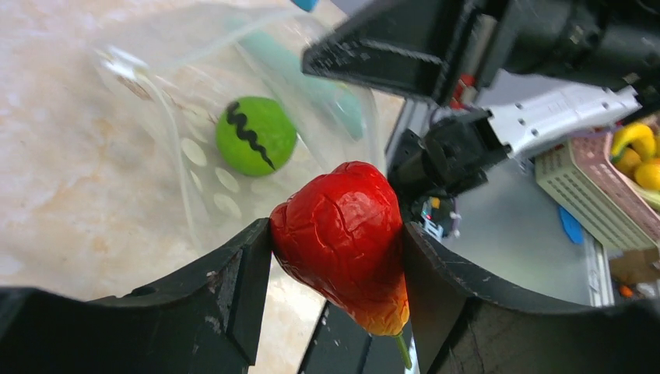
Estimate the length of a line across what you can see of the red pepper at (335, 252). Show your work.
Physical span ≈ 4.9 cm
Edges: (275, 257), (400, 247)
Span in the image = √((400 − 275)² + (257 − 247)²) = 125 px
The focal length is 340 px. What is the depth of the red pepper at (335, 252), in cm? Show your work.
Depth = focal length × physical span ÷ span in the image = 340 × 4.9 ÷ 125 = 13.3 cm
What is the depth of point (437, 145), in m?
0.379
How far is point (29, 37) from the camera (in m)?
0.308
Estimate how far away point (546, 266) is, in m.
0.615
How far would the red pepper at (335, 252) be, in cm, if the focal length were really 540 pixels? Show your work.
Depth = focal length × physical span ÷ span in the image = 540 × 4.9 ÷ 125 = 21.2 cm
